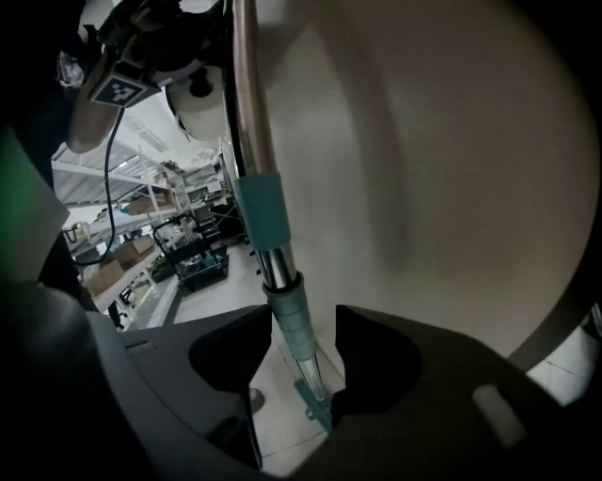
> Need depth of pixel (x=219, y=192) from the camera. Use a full sentence.
Relative to the camera, pixel (x=219, y=192) sits at a depth of 293 cm.
> Need depth of pixel (x=217, y=267) from the camera. Use a full sentence.
Relative to the camera, pixel (x=217, y=267) sits at a depth of 141 cm.
> Need depth of pixel (x=175, y=183) from the camera. Use a full sentence.
Relative to the camera, pixel (x=175, y=183) sits at a depth of 246 cm.
